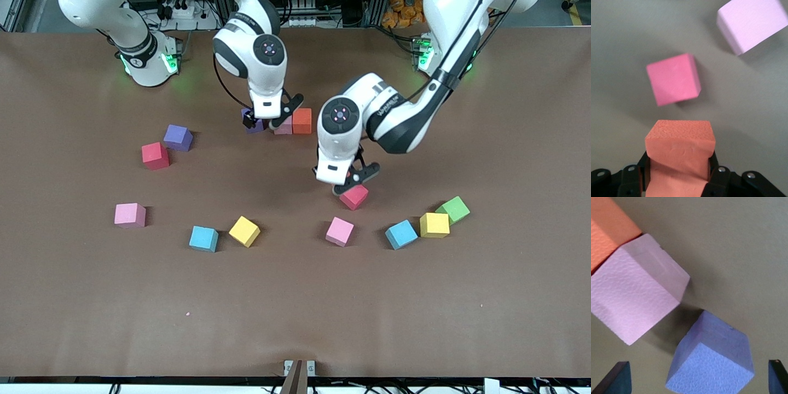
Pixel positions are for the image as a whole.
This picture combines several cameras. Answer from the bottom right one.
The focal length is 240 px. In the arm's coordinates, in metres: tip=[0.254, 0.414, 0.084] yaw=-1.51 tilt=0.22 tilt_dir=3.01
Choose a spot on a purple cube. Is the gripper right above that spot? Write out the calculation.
Purple cube: pixel (711, 365)
Where the gripper would land: (704, 331)
Offset right in the image ~ 0.007 m
Offset up in the image ~ -0.024 m
Image right, in the arm's axes = (cos(yaw), sin(yaw)) = (cos(-1.51), sin(-1.51)) = (0.061, -0.998)
Image up, in the arm's axes = (-sin(yaw), cos(yaw)) = (0.998, 0.061)
Move = offset right * image right + offset up * image up = 0.007 * (0.061, -0.998) + (-0.024) * (0.998, 0.061) = (-0.024, -0.008) m
Goal = tip + move = (0.254, 0.414) + (-0.024, -0.008) = (0.230, 0.406) m
Length of the move = sqrt((-0.024)**2 + (-0.008)**2) = 0.025 m
Lined up (within 0.02 m)? 0.025 >= 0.02, so no
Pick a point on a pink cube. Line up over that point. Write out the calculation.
Pink cube: pixel (632, 292)
Where the gripper would land: (704, 331)
Offset right in the image ~ -0.051 m
Offset up in the image ~ 0.043 m
Image right, in the arm's axes = (cos(yaw), sin(yaw)) = (cos(-1.51), sin(-1.51)) = (0.061, -0.998)
Image up, in the arm's axes = (-sin(yaw), cos(yaw)) = (0.998, 0.061)
Move = offset right * image right + offset up * image up = -0.051 * (0.061, -0.998) + 0.043 * (0.998, 0.061) = (0.040, 0.054) m
Goal = tip + move = (0.254, 0.414) + (0.040, 0.054) = (0.294, 0.468) m
Length of the move = sqrt(0.040**2 + 0.054**2) = 0.067 m
Lined up before the move (within 0.02 m)? 0.067 >= 0.02, so no
